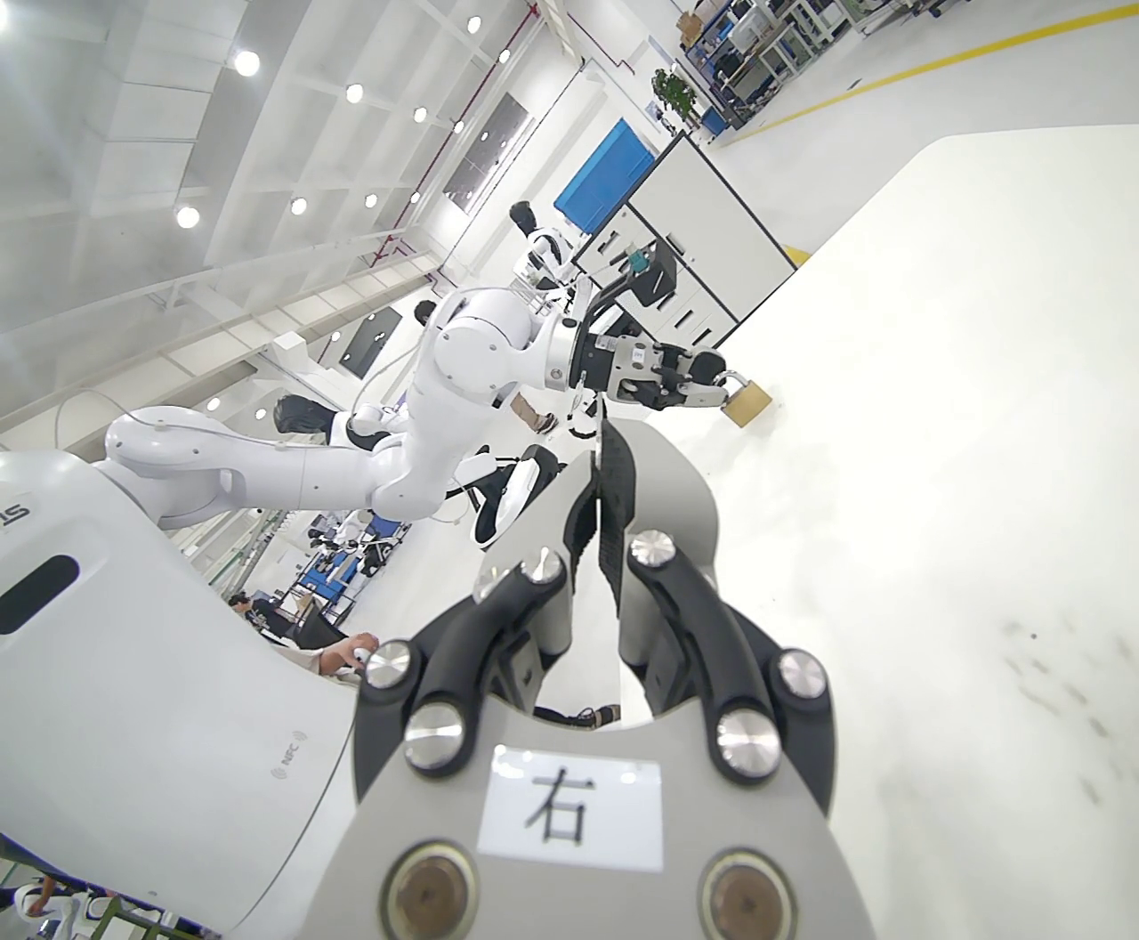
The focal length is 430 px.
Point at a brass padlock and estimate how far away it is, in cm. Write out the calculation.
Pixel: (741, 406)
Opposite edges: (723, 412), (753, 382)
Size in pixels = √((753 − 723)² + (412 − 382)²) = 42 px
Actual size ≈ 4.4 cm
Depth = focal length × actual size ÷ size in pixels = 430 × 4.4 ÷ 42 = 45.0 cm
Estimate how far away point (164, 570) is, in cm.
36.0
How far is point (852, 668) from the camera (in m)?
0.231
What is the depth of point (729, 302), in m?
2.051
